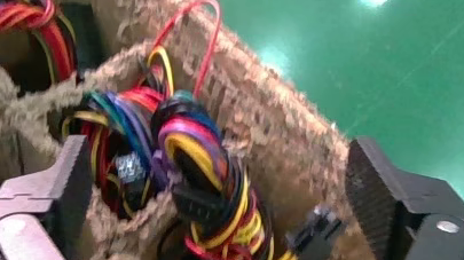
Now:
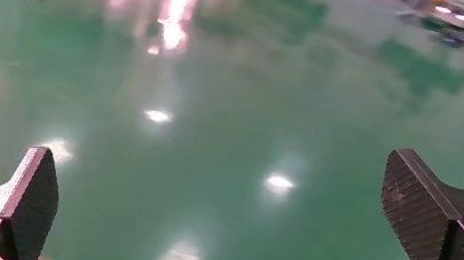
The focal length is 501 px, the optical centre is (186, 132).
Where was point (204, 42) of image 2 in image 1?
out of view
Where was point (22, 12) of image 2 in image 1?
out of view
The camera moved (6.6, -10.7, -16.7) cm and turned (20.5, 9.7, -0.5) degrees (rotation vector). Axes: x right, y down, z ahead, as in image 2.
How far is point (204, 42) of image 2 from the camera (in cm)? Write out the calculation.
In image 1: out of view, so can't triangulate
Estimated depth ≈ 342.8 cm
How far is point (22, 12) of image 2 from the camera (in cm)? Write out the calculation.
In image 1: out of view, so can't triangulate
Estimated depth ≈ 323.6 cm
